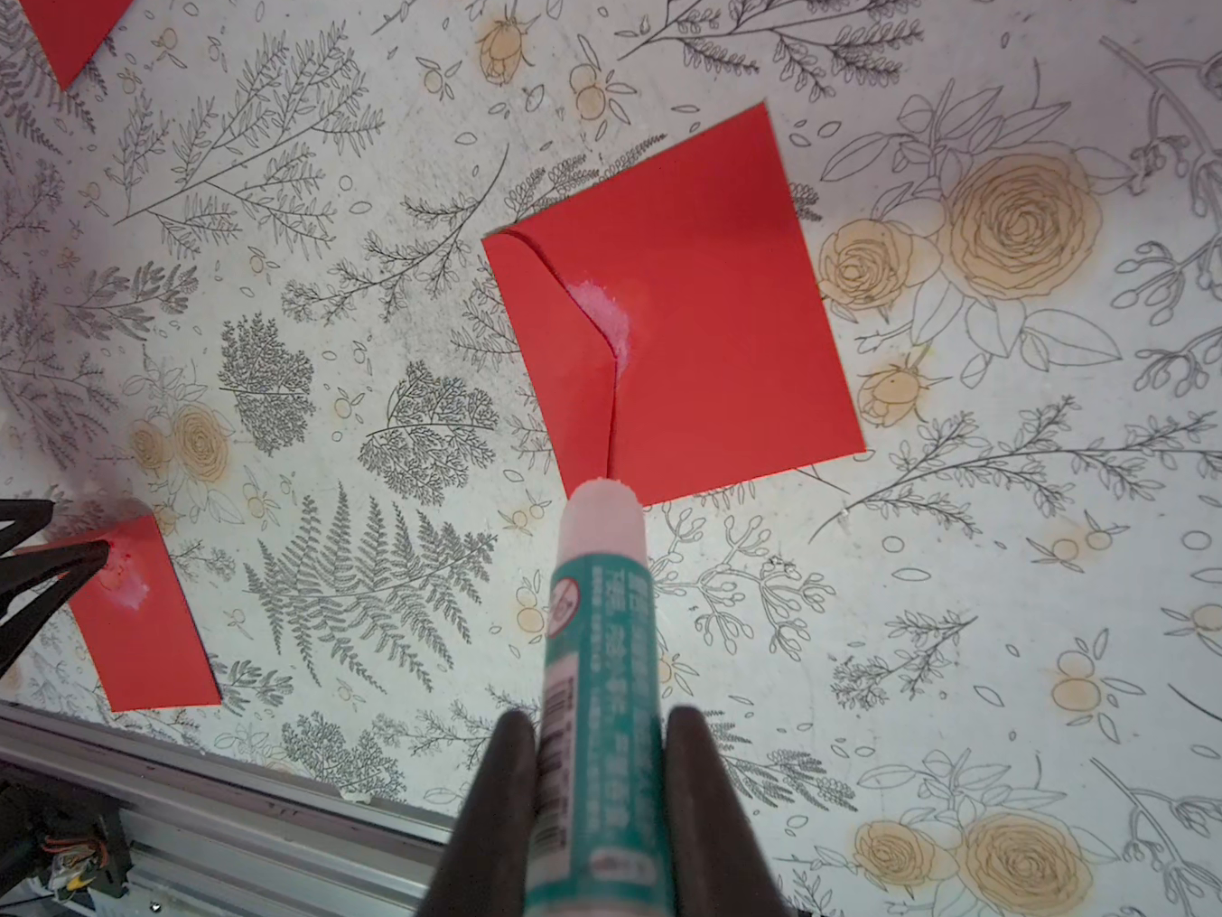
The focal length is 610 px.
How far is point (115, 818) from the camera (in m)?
0.365
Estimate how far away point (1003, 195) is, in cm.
16.6
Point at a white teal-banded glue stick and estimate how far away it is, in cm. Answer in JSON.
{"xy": [598, 905], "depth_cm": 6.3}
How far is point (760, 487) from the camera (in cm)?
20.4
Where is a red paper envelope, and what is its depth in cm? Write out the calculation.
Position in the image: (664, 307)
Endpoints: (524, 363), (813, 277)
Size in pixels = sqrt((813 - 524)^2 + (363 - 277)^2) = 302 px
True size: about 10.3 cm
Distance from the camera = focal length * true size / size in pixels = 610 * 10.3 / 302 = 20.8 cm
